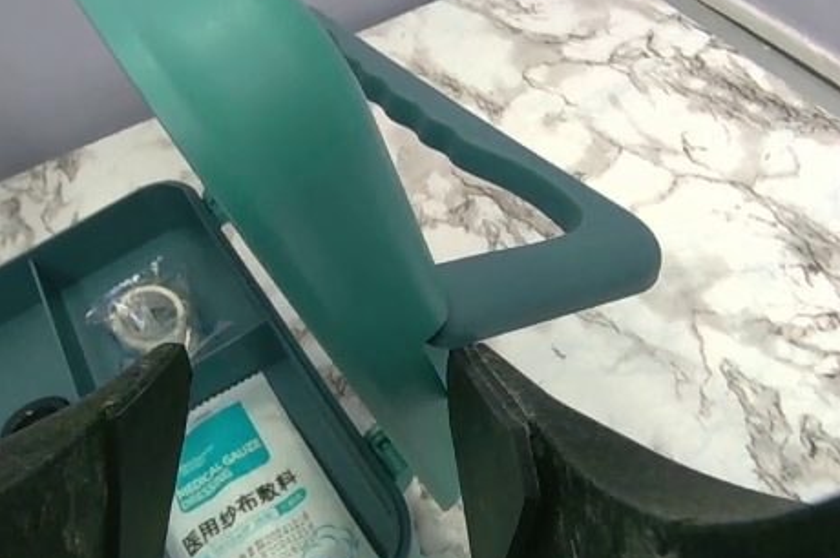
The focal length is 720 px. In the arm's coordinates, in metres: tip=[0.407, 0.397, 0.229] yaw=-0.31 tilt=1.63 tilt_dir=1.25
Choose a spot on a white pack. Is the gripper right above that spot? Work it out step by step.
White pack: pixel (267, 549)
Where the gripper would land: (317, 354)
Offset right in the image ≈ -0.038 m
Offset up in the image ≈ -0.001 m
Image right, in the arm's axes = (cos(yaw), sin(yaw)) = (cos(-0.31), sin(-0.31)) = (0.952, -0.305)
Image up, in the arm's axes = (-sin(yaw), cos(yaw)) = (0.305, 0.952)
Move = offset right × image right + offset up × image up = -0.038 × (0.952, -0.305) + (-0.001) × (0.305, 0.952) = (-0.036, 0.011) m
Target = tip + move = (0.407, 0.397) + (-0.036, 0.011) = (0.371, 0.408) m
Distance to move = √((-0.036)² + 0.011²) = 0.038 m
Lined up (within 0.02 m)? 0.038 ≥ 0.02, so no
